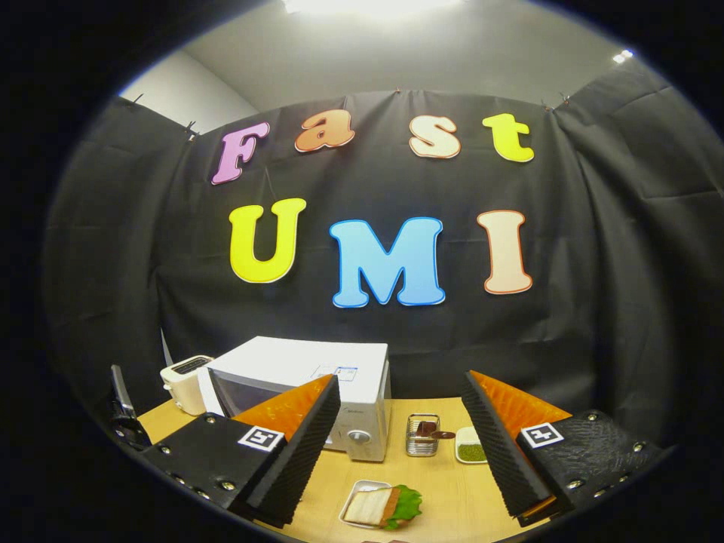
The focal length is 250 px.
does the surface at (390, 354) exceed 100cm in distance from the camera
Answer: no
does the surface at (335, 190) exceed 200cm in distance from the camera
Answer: no
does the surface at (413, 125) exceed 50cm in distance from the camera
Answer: yes
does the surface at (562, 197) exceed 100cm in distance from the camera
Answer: no
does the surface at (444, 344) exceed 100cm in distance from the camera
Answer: no
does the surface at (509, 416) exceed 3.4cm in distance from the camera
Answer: yes
